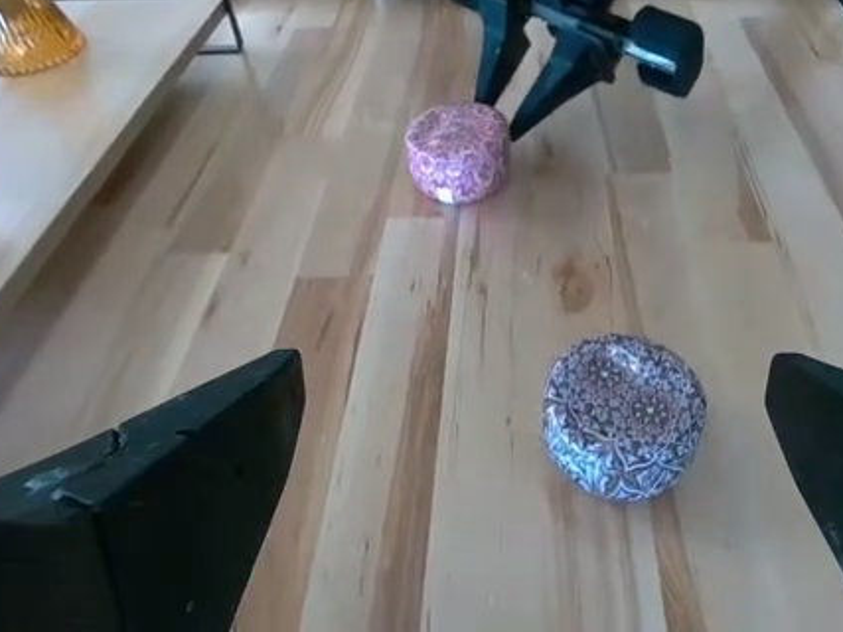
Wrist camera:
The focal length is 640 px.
> Let me know whether the lilac patterned holder at column 626, row 407 exceeds 140 millimetres in width.
no
> What's the depth of the lilac patterned holder at column 626, row 407 in this frame (millimetres)?
243 millimetres
